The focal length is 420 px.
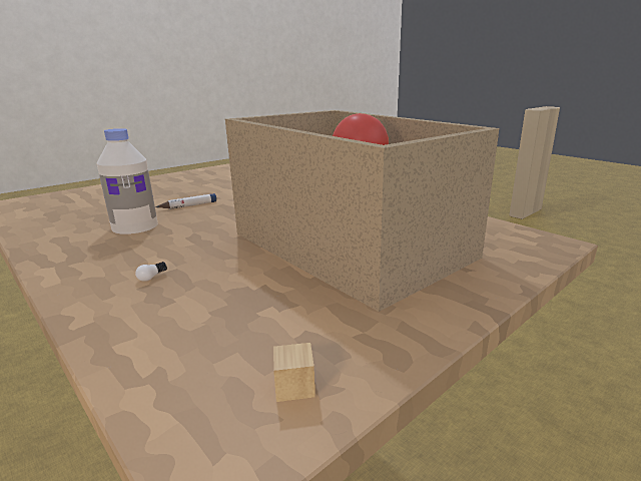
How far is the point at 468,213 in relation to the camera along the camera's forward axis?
19.67 inches

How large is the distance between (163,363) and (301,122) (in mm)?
418

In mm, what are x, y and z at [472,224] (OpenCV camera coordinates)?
(189, -20, 513)

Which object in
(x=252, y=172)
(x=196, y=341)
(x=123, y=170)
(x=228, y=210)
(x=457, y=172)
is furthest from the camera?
(x=228, y=210)

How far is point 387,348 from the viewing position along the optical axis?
0.383 m

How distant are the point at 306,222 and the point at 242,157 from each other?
15.1 cm

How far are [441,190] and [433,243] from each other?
60 millimetres

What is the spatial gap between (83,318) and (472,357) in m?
0.388

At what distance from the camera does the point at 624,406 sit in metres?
1.096

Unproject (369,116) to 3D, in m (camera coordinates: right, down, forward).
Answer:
(0.062, -0.156, 0.529)

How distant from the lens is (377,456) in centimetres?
99.9

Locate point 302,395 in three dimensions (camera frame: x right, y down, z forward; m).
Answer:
(-0.013, 0.119, 0.328)

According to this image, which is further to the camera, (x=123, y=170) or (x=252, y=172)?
(x=123, y=170)

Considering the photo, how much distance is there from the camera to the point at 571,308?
1559 millimetres

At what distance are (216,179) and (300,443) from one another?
76.9cm

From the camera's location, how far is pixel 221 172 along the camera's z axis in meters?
1.038

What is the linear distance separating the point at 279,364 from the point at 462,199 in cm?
28.9

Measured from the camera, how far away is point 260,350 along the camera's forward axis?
388 millimetres

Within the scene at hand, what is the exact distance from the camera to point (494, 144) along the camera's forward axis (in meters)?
0.493

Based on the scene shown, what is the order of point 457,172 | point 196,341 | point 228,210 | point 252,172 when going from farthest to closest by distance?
point 228,210
point 252,172
point 457,172
point 196,341

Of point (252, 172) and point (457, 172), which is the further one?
point (252, 172)

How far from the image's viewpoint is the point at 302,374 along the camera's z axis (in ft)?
1.052

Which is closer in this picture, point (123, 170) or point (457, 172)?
point (457, 172)
